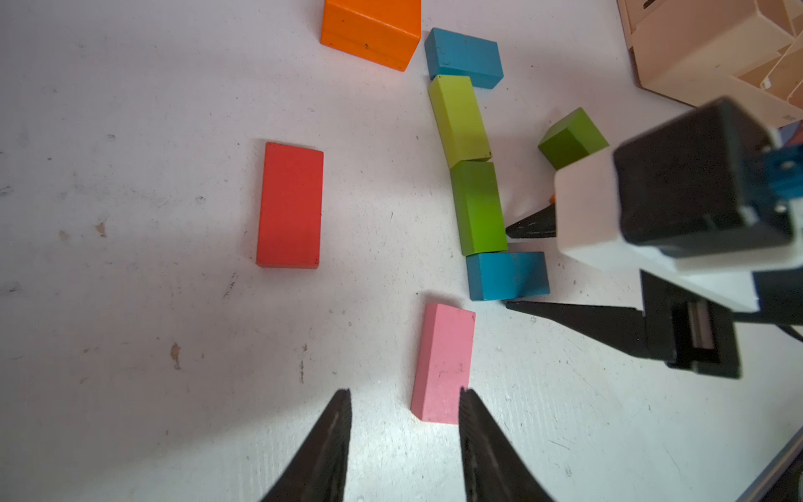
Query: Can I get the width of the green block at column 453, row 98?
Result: Probably around 3.3 centimeters.
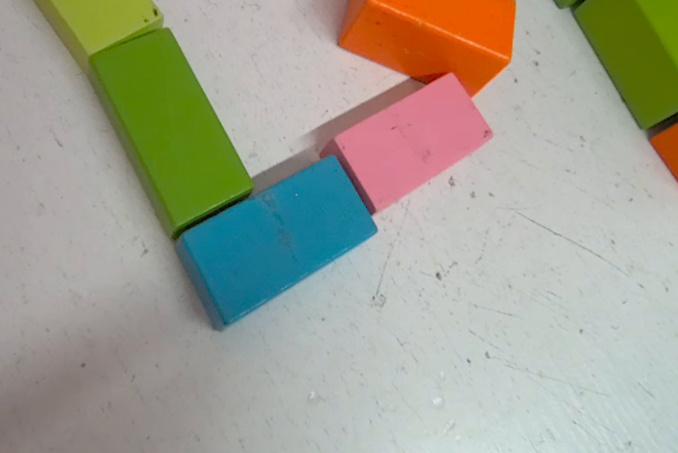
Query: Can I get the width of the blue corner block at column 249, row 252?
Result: Probably around 2.8 centimeters.
